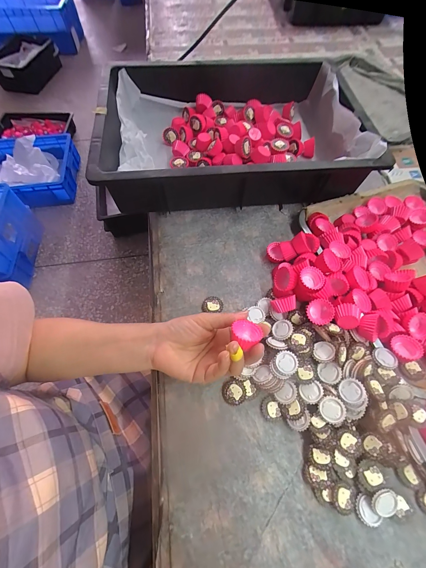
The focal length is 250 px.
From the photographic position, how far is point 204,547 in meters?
0.252

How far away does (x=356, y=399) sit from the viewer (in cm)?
28.2

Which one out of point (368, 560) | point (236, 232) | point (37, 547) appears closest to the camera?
point (37, 547)

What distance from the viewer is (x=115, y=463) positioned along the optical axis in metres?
0.323

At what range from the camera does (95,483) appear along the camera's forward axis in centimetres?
25.9

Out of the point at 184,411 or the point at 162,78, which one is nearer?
the point at 184,411

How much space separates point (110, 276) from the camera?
1.215 metres

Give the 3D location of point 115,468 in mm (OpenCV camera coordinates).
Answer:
(-124, 234, 320)

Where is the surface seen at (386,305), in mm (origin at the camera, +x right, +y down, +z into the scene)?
(237, 29, 345)

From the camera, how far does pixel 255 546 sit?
25.3 cm

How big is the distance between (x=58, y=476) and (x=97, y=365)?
0.113 m

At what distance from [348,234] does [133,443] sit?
449 mm

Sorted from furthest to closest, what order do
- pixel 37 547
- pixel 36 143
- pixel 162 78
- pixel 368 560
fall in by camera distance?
pixel 36 143
pixel 162 78
pixel 368 560
pixel 37 547

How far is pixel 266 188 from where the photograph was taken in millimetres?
407

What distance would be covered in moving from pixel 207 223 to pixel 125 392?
1.018ft

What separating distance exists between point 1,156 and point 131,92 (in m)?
1.525

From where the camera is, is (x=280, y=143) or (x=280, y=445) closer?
(x=280, y=445)

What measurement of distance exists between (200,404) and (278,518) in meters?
0.135

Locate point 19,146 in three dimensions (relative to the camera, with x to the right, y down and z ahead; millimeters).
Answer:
(-1161, -824, 1516)

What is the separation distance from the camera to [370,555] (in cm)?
25.2

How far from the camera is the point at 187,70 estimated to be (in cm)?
53.6

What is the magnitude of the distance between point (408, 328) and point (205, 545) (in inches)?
13.25

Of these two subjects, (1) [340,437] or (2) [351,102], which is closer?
(1) [340,437]
